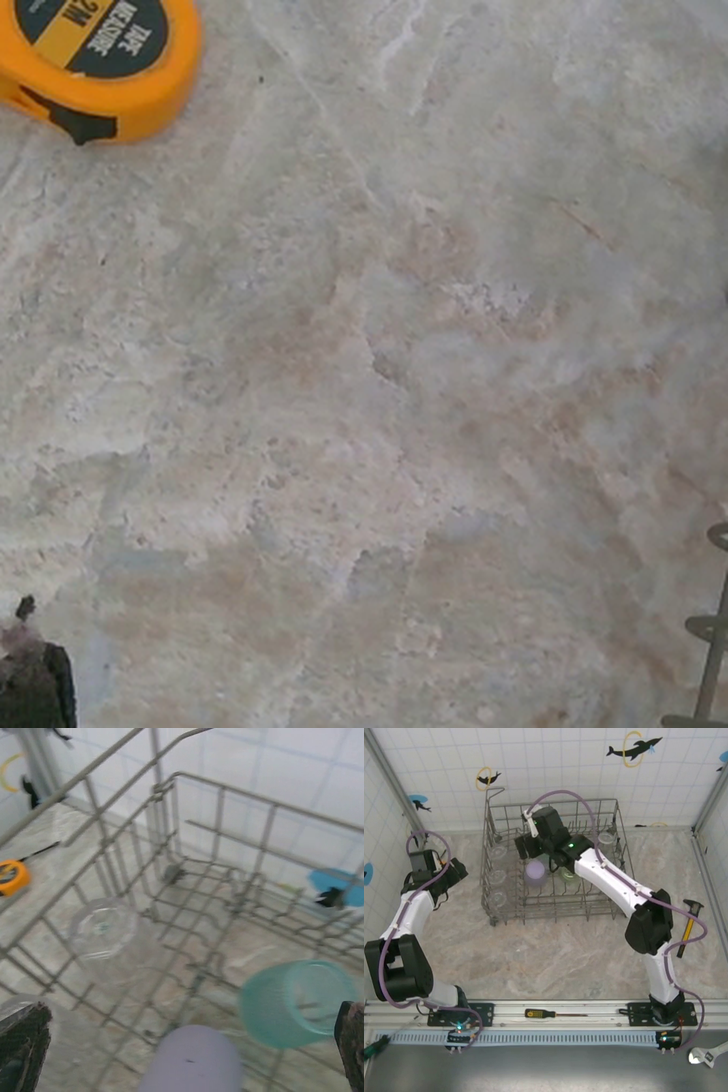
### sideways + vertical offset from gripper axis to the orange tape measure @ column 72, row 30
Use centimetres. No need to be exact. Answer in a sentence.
Correction is 11 cm left and 6 cm up.

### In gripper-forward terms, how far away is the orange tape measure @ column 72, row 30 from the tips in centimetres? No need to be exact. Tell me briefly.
Close to 19 cm.

